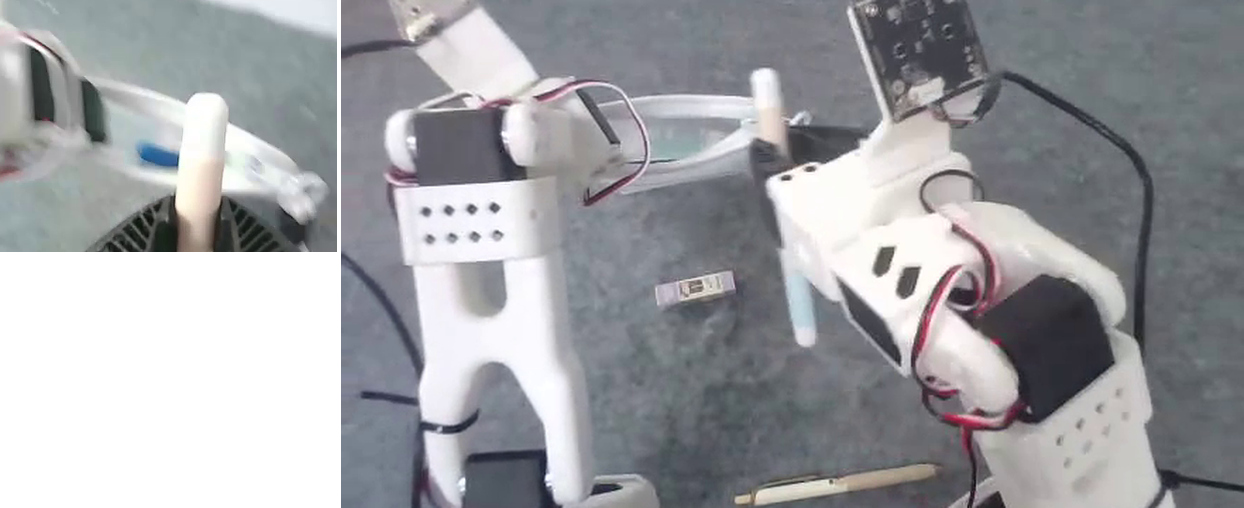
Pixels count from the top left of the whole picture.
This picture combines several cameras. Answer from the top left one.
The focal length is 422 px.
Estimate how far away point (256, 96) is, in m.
0.512
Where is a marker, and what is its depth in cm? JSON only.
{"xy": [197, 165], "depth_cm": 12.2}
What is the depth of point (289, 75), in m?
0.527
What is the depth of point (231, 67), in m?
0.552
